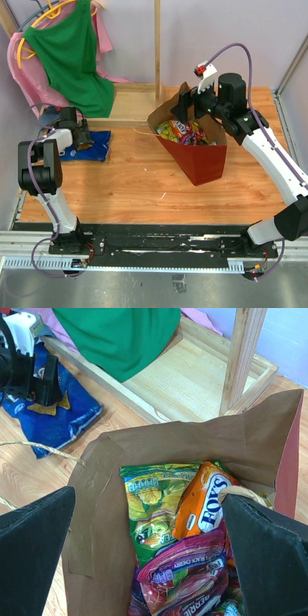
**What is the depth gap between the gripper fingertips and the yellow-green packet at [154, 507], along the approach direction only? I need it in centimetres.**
8.5

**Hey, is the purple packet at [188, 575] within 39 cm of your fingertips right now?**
Yep

